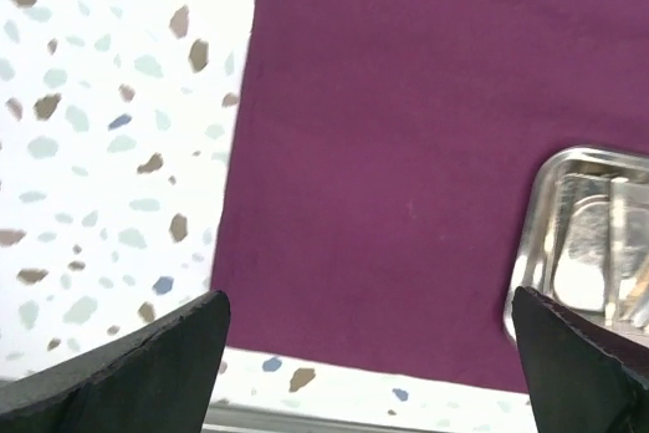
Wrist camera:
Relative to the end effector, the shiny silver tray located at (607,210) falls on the right.
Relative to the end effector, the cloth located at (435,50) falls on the right.
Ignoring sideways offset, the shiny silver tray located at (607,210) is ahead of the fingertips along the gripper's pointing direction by 165 millimetres.
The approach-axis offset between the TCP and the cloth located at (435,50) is 222 millimetres.
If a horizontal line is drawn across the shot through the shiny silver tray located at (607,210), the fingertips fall below it.
